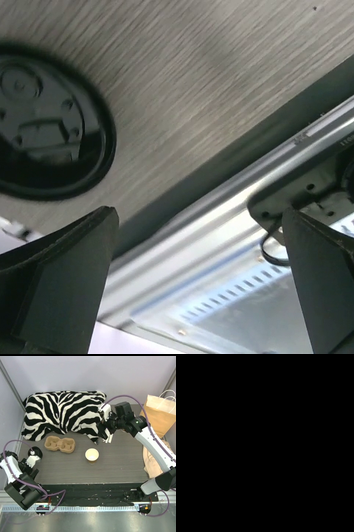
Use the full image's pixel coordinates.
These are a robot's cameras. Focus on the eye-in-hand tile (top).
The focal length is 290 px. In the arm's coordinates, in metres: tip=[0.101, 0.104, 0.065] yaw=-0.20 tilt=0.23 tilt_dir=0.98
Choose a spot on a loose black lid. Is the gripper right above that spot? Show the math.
Loose black lid: pixel (37, 122)
Where the gripper would land: (192, 153)
Offset right in the image ≈ -0.089 m
Offset up in the image ≈ 0.030 m
Image right, in the arm's axes = (cos(yaw), sin(yaw)) = (cos(-0.20), sin(-0.20)) = (0.980, -0.199)
Image up, in the arm's axes = (-sin(yaw), cos(yaw)) = (0.199, 0.980)
Move = offset right * image right + offset up * image up = -0.089 * (0.980, -0.199) + 0.030 * (0.199, 0.980) = (-0.081, 0.047) m
Target = tip + move = (0.101, 0.104) + (-0.081, 0.047) = (0.020, 0.151) m
Distance to move = sqrt((-0.081)^2 + 0.047^2) = 0.094 m
Lined up (within 0.02 m)? 0.094 >= 0.02, so no
